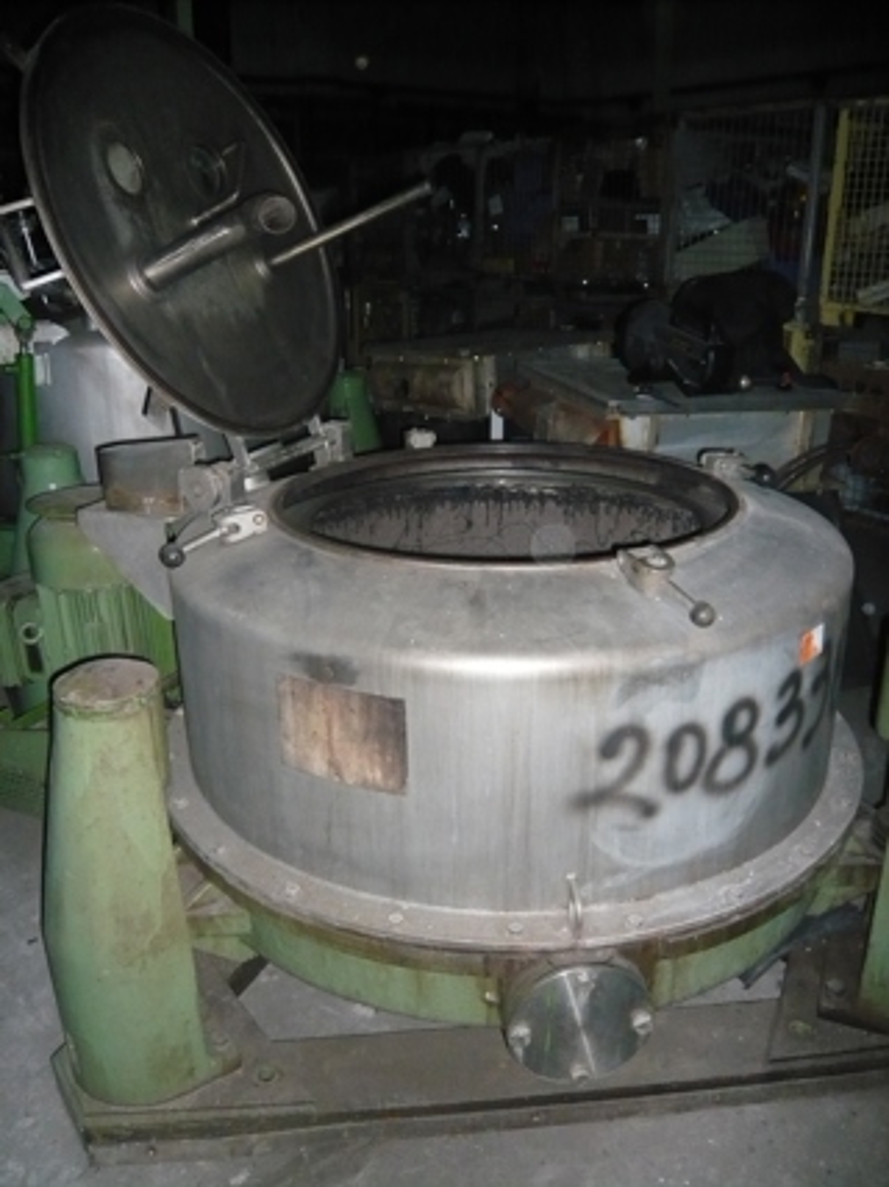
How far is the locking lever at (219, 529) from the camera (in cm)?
165.3
